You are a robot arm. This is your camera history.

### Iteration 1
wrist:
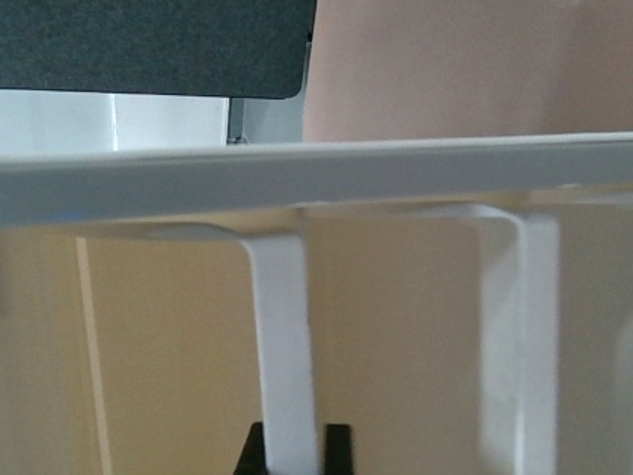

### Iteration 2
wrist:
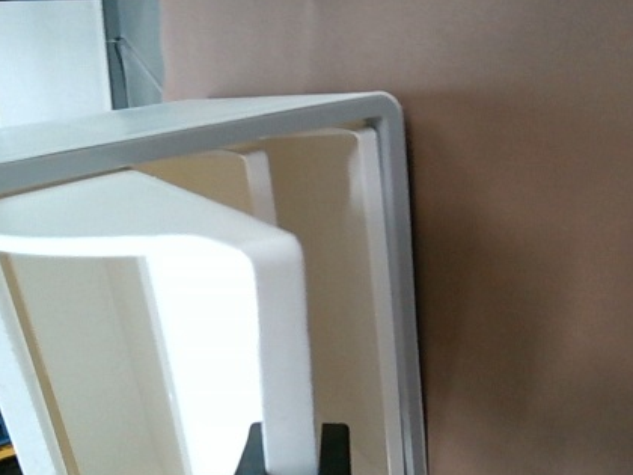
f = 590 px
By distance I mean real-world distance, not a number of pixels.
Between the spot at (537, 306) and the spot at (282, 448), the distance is 18 centimetres.
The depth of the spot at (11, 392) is 23 centimetres.
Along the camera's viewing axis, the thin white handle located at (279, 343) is 13 centimetres out.
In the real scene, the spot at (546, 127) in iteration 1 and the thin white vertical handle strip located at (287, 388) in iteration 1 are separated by 21 centimetres, point to point.
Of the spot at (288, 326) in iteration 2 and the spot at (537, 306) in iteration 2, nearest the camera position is the spot at (288, 326) in iteration 2.
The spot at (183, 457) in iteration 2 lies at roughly 29 centimetres from the camera.
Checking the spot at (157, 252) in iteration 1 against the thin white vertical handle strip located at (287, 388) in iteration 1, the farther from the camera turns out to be the spot at (157, 252) in iteration 1.
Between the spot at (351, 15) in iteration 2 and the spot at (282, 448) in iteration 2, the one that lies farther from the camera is the spot at (351, 15) in iteration 2.
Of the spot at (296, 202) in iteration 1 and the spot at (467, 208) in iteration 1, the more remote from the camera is the spot at (467, 208) in iteration 1.
